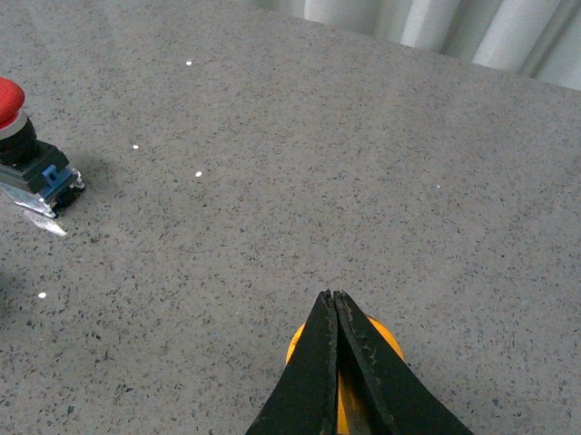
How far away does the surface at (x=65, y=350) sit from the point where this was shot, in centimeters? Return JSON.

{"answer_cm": 18.5}

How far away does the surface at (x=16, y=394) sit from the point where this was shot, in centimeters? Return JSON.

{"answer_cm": 17.2}

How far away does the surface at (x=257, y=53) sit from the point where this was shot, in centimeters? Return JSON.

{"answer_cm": 36.2}

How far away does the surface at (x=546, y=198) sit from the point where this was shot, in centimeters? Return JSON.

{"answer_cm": 27.3}

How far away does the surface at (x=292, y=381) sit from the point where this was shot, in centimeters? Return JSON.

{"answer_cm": 6.6}

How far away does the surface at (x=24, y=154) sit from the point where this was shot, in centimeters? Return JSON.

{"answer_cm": 19.6}

